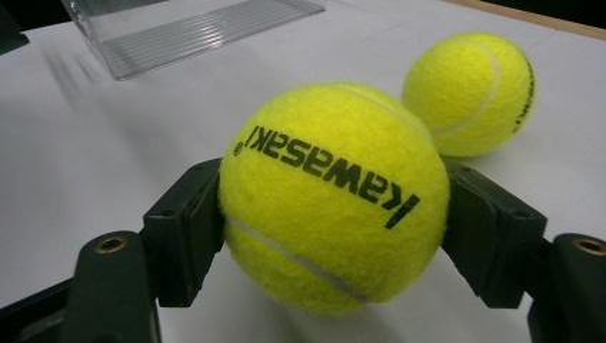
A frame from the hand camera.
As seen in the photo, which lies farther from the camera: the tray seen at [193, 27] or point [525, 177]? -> the tray seen at [193, 27]
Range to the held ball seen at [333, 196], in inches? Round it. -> 2 in
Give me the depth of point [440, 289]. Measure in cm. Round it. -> 13 cm
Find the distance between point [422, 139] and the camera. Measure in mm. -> 65 mm
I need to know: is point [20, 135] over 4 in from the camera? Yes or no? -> yes
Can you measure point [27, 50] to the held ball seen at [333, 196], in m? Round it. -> 0.39 m
